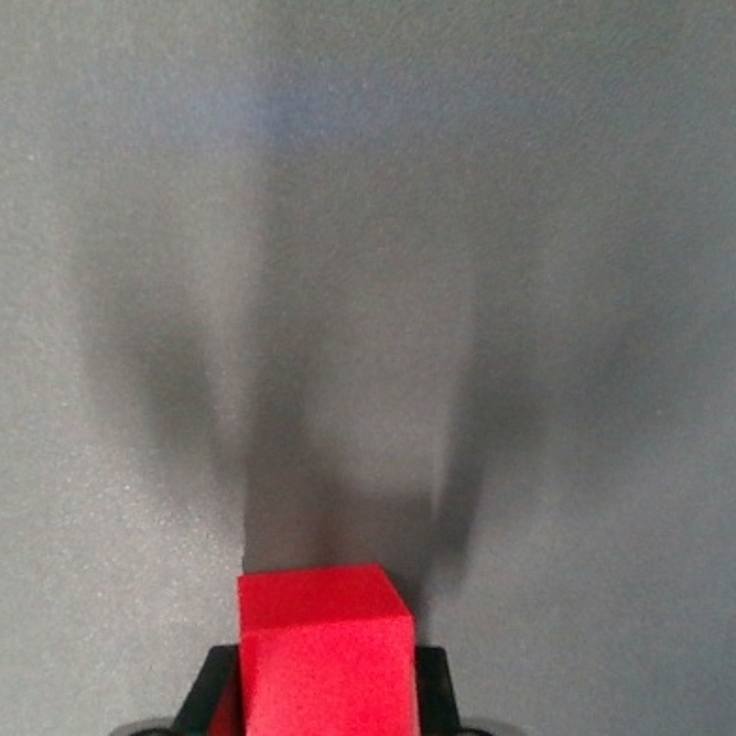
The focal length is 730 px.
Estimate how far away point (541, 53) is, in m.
0.139
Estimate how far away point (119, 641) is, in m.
0.176
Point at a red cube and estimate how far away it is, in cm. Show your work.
Pixel: (327, 631)
Endpoints: (244, 685), (414, 673)
Size in the image = √((414 − 244)² + (685 − 673)²) = 170 px
Real size ≈ 3.4 cm
Distance = focal length × real size / size in the image = 730 × 3.4 / 170 = 14.6 cm
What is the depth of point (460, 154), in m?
0.144
